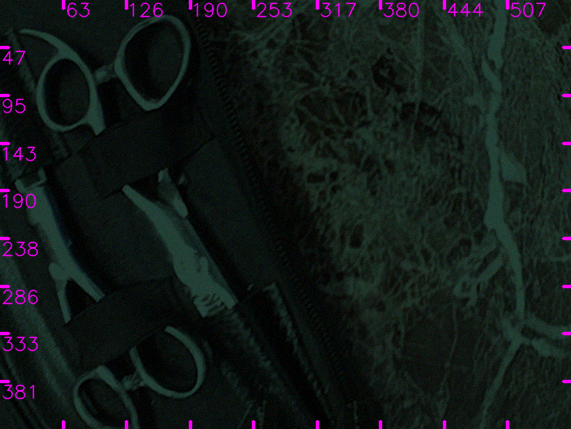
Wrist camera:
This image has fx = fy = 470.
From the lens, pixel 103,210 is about 142 mm away.
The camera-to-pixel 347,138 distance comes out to 144 mm.
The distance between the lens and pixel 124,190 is 138 mm.
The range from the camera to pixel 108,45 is 137 mm.
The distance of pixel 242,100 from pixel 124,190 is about 47 mm.
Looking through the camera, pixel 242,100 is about 144 mm away.
